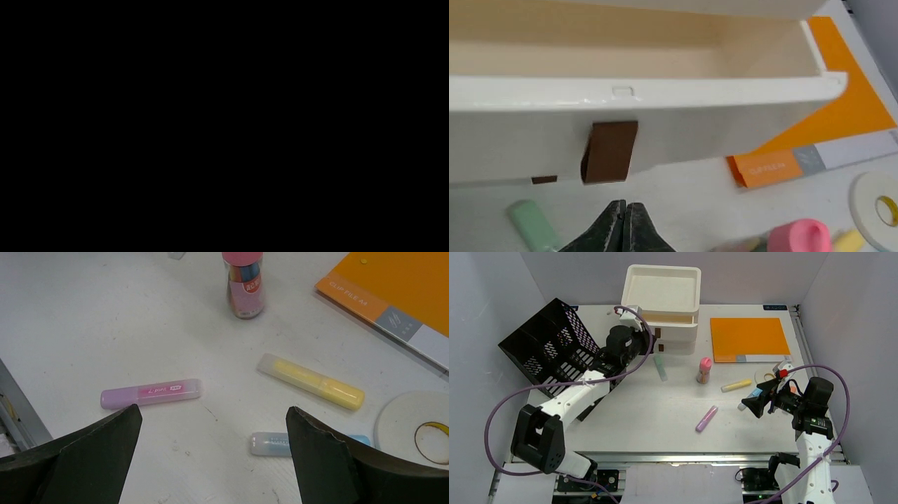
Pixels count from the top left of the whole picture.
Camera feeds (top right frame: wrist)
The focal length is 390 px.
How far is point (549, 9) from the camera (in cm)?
22.9
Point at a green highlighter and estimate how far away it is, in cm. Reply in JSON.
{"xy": [534, 227], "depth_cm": 34.0}
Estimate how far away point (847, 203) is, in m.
0.492
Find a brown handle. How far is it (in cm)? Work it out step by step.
Pixel: (609, 150)
Edges: (586, 146), (631, 157)
Size in pixels = sqrt((631 - 586)**2 + (157 - 146)**2) = 46 px
True size ~ 2.1 cm
Distance = focal length * true size / size in pixels = 390 * 2.1 / 46 = 17.8 cm
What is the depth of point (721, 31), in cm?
26.4
